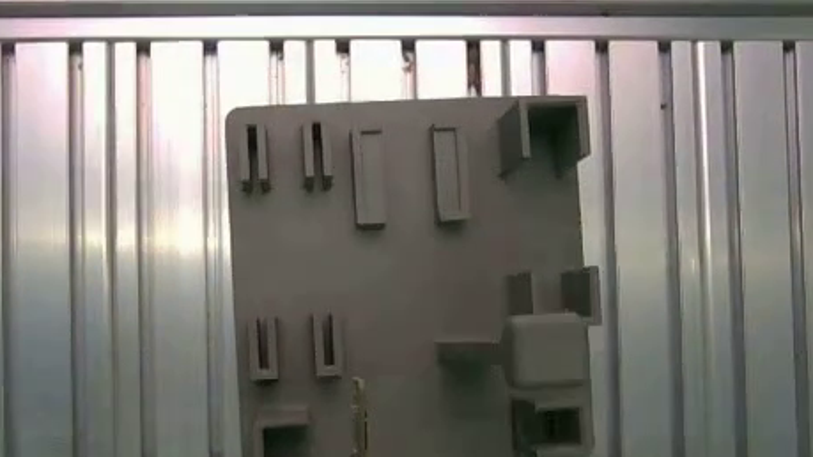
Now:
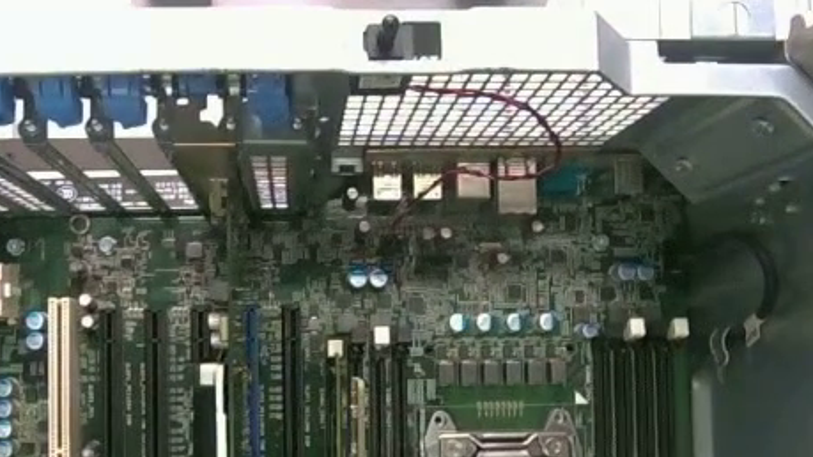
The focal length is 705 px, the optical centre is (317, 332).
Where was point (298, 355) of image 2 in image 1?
out of view
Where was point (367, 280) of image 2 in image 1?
out of view
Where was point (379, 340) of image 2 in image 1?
out of view
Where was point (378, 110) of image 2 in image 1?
out of view
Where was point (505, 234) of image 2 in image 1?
out of view
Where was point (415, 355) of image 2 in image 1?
out of view
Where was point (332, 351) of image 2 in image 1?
out of view
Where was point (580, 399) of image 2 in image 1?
out of view
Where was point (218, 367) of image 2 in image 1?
out of view
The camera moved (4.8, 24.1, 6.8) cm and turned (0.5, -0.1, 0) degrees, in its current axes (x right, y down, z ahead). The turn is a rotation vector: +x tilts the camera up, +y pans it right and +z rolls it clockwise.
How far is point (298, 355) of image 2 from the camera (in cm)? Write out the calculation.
In image 1: out of view, so can't triangulate
Depth ≈ 31.6 cm
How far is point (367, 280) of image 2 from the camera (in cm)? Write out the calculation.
In image 1: out of view, so can't triangulate
Depth ≈ 32.5 cm
